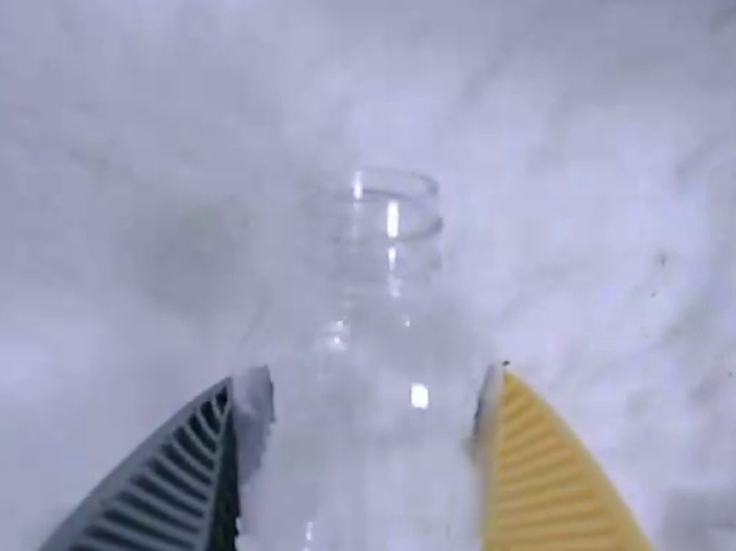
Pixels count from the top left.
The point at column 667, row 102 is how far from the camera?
~5.5 inches
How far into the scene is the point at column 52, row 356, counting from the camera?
~5.5 inches
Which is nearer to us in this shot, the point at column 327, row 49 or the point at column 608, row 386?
the point at column 327, row 49
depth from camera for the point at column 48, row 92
~5.0 inches
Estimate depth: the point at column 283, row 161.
~5.3 inches
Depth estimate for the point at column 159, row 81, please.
~5.1 inches
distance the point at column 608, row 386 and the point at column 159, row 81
~4.7 inches
